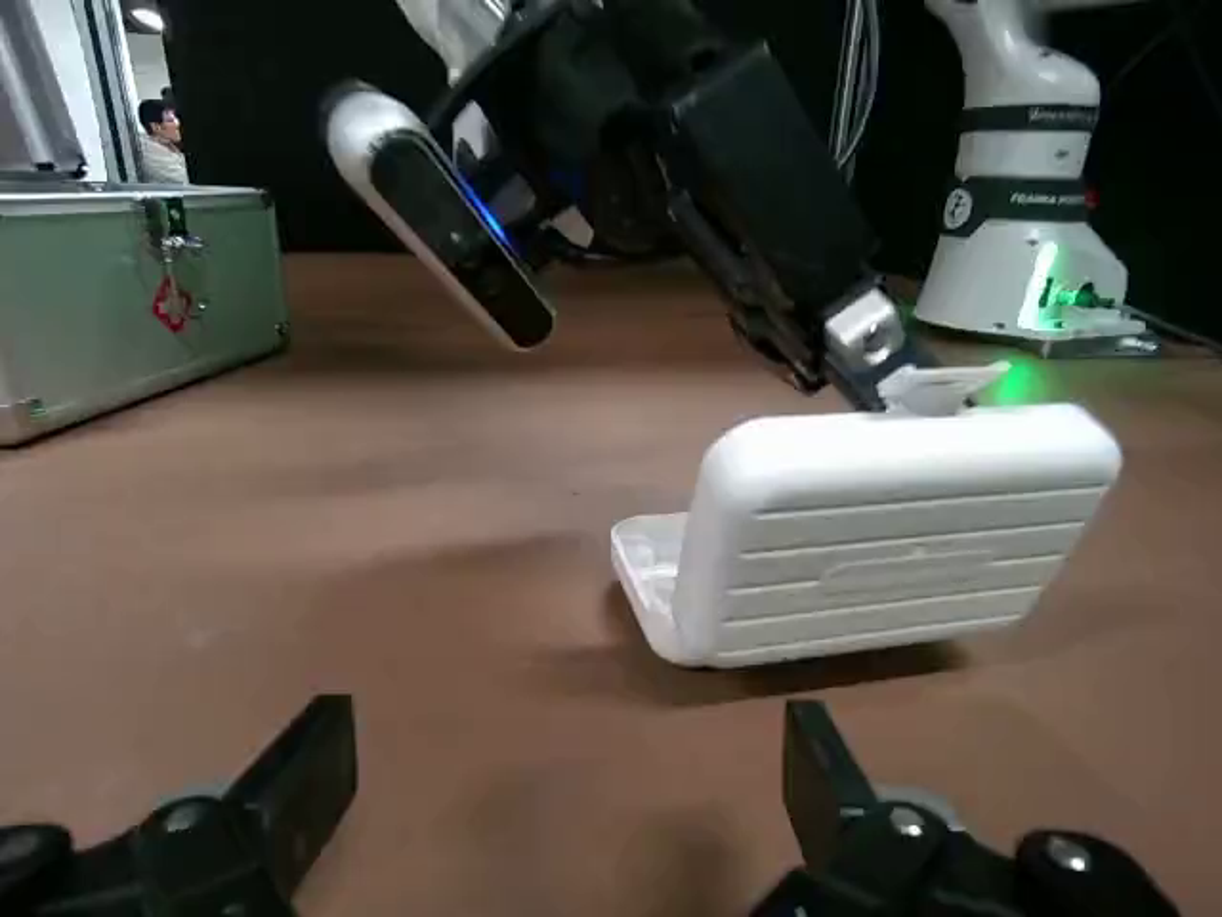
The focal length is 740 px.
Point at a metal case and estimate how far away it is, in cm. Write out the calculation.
Location: (138, 287)
Edges: (144, 186), (144, 398)
Apparent span = 398 - 186 = 212 px
Physical span ≈ 12.3 cm
Depth = focal length · physical span / apparent span = 740 · 12.3 / 212 = 42.9 cm
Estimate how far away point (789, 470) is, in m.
0.171
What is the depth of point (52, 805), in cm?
17.3
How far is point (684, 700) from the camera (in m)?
0.217
